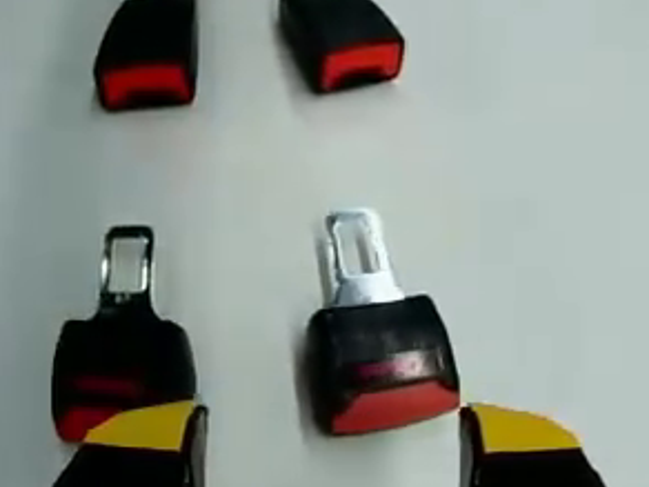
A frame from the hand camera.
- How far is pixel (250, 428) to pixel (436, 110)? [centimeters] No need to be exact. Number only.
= 19
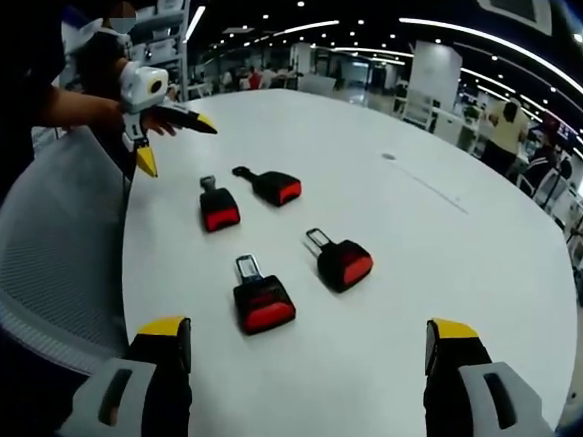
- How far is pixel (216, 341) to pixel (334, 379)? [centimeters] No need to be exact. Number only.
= 12
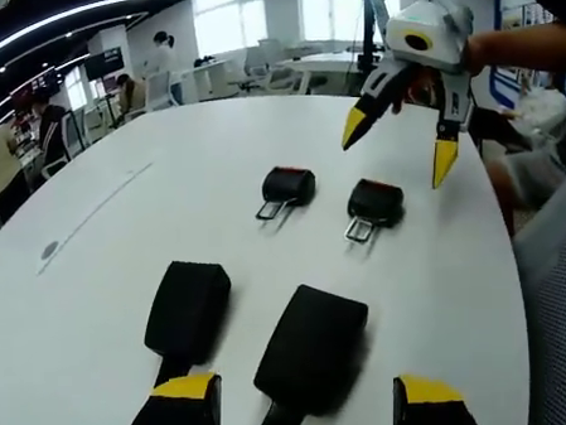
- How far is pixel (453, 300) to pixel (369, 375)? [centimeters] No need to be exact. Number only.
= 9
